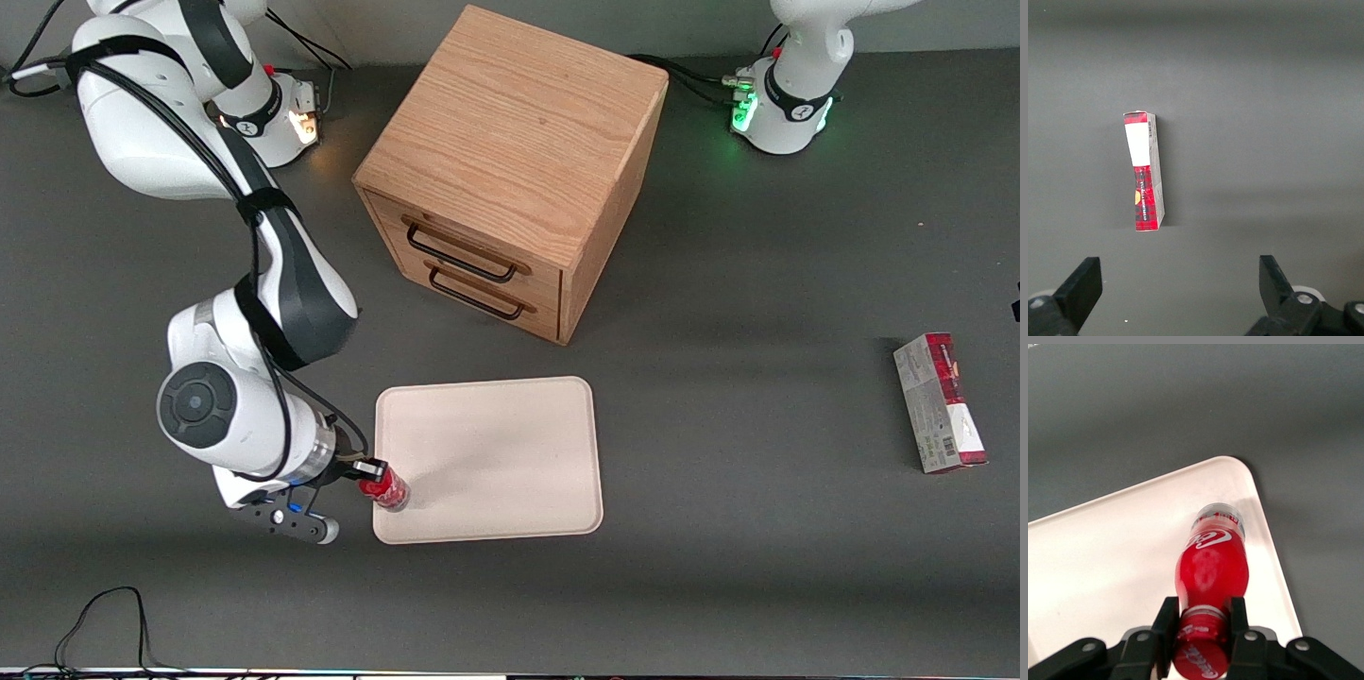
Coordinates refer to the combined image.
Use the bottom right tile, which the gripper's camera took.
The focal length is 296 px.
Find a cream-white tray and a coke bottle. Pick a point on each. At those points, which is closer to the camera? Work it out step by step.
Cream-white tray: pixel (1085, 567), depth: about 38.5 cm
Coke bottle: pixel (1211, 572), depth: about 16.6 cm
Compare the depths: 16.6 < 38.5
Answer: coke bottle
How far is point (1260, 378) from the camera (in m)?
0.326
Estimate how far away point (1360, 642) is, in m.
0.363
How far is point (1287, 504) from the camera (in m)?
0.346
